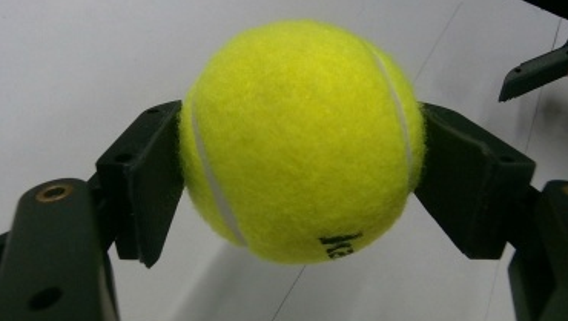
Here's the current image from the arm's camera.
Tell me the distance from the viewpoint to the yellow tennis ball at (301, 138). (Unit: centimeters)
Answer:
~7.6cm.
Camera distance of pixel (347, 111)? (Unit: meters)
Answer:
~0.077m.
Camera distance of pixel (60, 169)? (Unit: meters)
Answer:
~0.170m.
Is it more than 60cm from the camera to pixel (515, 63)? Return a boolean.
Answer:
False
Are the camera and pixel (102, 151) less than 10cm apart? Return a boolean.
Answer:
False
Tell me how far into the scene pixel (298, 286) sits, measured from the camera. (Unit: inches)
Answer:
~6.4in.
